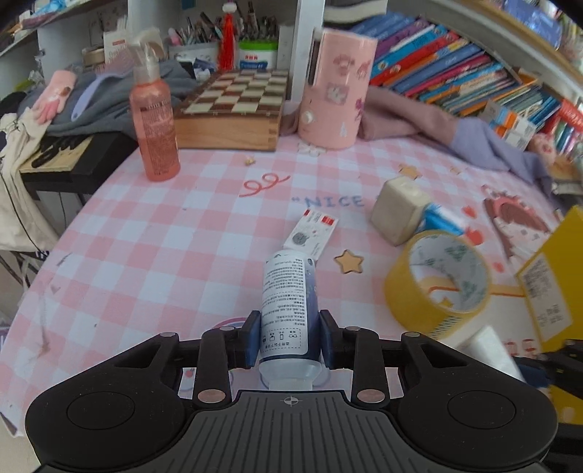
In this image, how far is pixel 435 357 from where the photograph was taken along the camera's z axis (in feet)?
0.259

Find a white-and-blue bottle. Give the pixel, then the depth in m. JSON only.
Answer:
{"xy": [288, 302], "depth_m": 0.133}

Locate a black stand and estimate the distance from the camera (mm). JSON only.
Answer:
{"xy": [69, 164], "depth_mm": 272}

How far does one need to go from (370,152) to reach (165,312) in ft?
1.072

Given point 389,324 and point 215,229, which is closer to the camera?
point 389,324

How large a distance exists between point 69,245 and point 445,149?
0.567 meters

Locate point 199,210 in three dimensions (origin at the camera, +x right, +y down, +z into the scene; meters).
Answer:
(-0.090, -0.039, 0.250)

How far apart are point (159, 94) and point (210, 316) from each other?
0.209 meters

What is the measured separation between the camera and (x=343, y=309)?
0.656ft

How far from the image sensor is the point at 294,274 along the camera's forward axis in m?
0.145

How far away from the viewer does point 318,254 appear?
213 millimetres

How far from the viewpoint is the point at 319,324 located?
0.429 feet

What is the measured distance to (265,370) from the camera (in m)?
0.118

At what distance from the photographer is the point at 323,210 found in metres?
0.268

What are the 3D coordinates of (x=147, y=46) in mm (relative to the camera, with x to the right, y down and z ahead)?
(-131, -185, 165)

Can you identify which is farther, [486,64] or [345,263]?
[486,64]

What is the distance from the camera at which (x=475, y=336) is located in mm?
125

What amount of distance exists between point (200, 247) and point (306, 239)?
8.9 centimetres

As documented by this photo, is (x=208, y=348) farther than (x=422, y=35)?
No
